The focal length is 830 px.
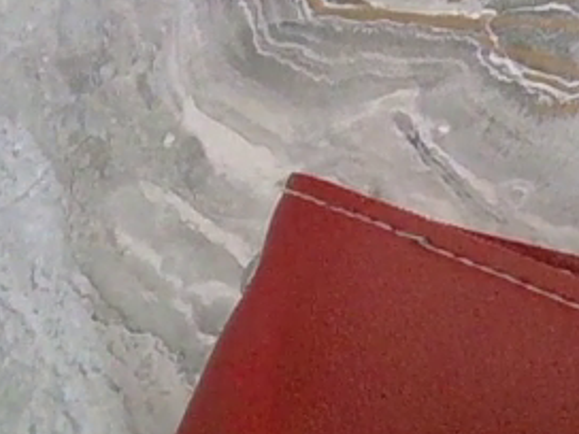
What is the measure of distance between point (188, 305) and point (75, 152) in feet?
0.14

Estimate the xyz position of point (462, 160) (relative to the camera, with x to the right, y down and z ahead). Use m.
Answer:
(0.027, -0.009, 0.127)

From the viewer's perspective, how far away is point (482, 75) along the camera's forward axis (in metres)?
0.13

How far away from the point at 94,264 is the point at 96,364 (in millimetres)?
19

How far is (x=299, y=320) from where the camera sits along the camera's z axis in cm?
10.5

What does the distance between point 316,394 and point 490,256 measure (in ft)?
0.09

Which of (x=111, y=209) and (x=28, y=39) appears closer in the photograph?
(x=111, y=209)

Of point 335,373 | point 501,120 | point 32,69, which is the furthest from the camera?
point 32,69

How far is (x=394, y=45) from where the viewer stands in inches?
5.55

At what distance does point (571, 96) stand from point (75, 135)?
9.6 cm

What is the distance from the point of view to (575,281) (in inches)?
3.36

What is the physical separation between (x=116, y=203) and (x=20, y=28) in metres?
0.06

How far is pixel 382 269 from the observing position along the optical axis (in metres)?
0.10

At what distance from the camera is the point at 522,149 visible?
0.12 meters

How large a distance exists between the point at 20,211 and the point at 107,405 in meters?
0.05

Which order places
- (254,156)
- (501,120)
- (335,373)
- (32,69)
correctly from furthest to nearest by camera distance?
(32,69)
(254,156)
(501,120)
(335,373)

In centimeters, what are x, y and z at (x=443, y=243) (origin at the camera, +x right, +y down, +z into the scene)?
(1.8, 0.3, 9.6)

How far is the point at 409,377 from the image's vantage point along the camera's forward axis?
0.308ft

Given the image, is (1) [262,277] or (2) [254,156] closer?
(1) [262,277]

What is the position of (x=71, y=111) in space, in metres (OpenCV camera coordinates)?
(-0.042, -0.020, 0.173)

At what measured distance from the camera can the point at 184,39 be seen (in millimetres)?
165

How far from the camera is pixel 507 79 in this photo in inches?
5.05

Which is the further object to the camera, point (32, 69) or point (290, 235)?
point (32, 69)
